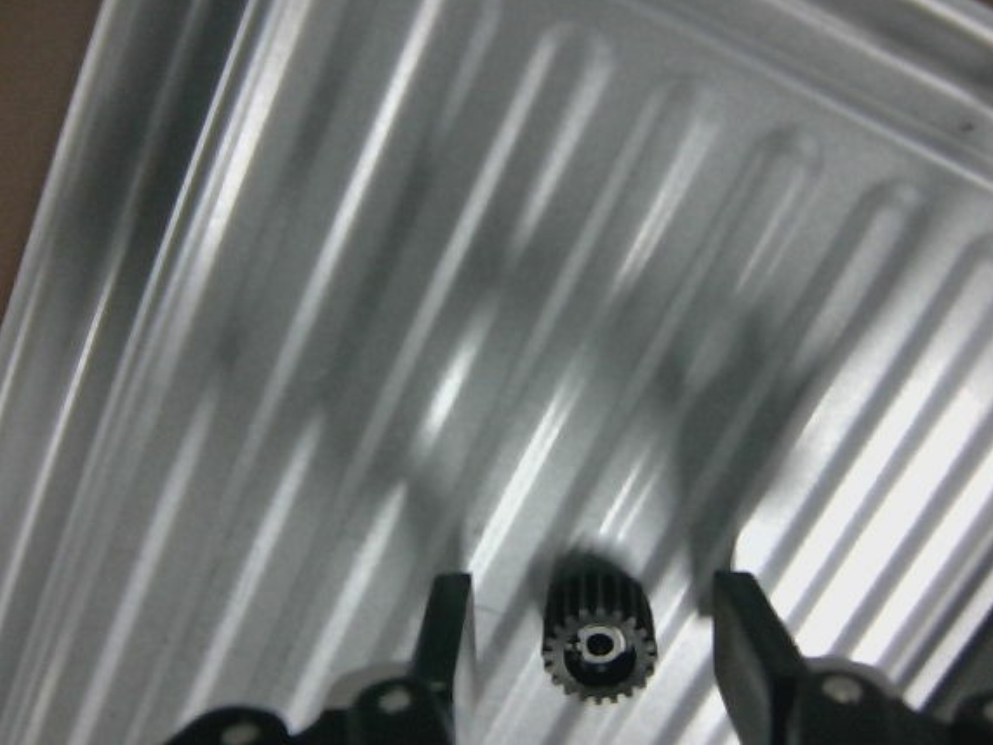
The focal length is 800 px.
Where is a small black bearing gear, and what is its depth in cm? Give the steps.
Position in the image: (600, 641)
Edges: (599, 570), (599, 702)
Apparent size = 702 - 570 = 132 px
Actual size: about 2.4 cm
Distance from the camera = focal length * actual size / apparent size = 800 * 2.4 / 132 = 14.5 cm
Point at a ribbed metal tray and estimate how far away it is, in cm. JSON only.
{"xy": [477, 241], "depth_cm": 14.3}
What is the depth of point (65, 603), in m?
0.166
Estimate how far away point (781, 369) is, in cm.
14.6
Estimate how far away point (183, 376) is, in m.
0.153
